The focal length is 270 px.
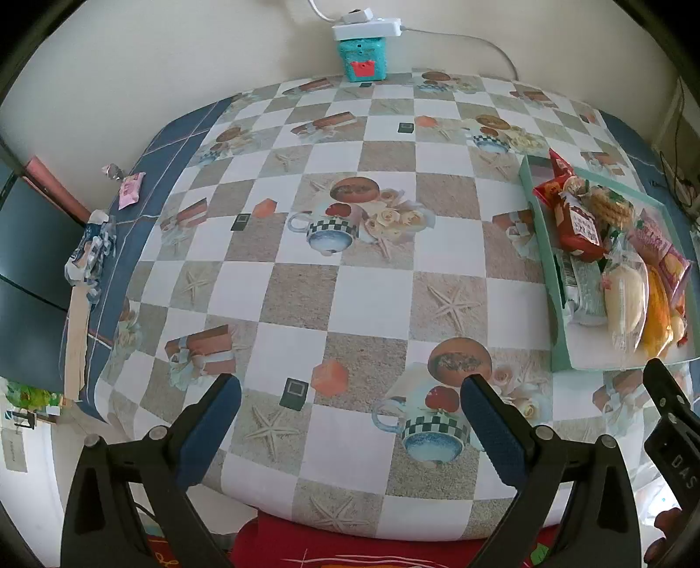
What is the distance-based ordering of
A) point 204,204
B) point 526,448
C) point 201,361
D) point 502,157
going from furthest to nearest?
point 204,204 > point 502,157 > point 201,361 > point 526,448

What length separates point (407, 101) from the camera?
32.0 cm

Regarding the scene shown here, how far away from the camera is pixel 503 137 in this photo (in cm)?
26.6

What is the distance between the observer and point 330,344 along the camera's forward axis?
215 millimetres

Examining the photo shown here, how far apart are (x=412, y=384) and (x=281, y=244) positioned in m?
0.180

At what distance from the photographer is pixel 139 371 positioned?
240mm

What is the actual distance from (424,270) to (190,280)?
25.0 centimetres

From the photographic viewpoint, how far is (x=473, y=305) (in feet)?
0.674

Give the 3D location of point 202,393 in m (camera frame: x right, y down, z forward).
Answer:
(-0.139, 0.089, 0.217)

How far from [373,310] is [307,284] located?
65 millimetres

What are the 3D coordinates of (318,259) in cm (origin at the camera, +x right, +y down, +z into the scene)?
(-2.8, -3.8, 24.6)

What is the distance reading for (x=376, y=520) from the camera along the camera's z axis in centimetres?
15.1

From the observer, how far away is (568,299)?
6.39 inches

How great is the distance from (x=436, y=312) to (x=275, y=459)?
0.582 ft

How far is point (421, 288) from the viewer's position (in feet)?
0.718

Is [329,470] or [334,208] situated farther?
[334,208]

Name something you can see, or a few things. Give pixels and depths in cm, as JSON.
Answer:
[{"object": "tray", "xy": [540, 226], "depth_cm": 19.6}]

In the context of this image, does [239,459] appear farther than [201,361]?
No
